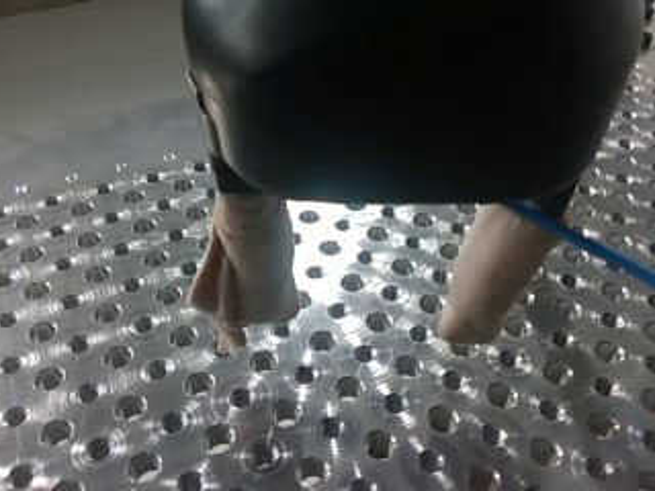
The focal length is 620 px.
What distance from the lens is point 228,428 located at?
0.17 m

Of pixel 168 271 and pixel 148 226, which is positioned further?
pixel 148 226

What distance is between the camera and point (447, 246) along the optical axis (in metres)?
0.23

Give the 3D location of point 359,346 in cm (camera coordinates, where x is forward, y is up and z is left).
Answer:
(19.5, -3.2, -1.0)

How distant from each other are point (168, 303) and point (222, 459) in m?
0.07

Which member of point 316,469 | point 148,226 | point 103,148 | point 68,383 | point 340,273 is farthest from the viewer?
point 103,148

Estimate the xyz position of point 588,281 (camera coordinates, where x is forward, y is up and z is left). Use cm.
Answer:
(21.6, -1.3, -9.1)

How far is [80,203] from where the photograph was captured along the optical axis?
251 mm

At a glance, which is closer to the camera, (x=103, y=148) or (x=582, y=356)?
(x=582, y=356)

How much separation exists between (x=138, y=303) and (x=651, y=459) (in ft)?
0.53

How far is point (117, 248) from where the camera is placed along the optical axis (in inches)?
9.20

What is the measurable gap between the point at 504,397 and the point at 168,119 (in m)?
0.20

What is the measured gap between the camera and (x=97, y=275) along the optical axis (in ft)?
0.73

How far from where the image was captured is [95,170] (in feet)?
0.88

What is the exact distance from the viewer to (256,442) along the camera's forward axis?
17.0 centimetres

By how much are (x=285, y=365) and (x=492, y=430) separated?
6.3cm

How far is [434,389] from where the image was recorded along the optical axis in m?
0.18

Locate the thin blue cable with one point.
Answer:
(639, 275)
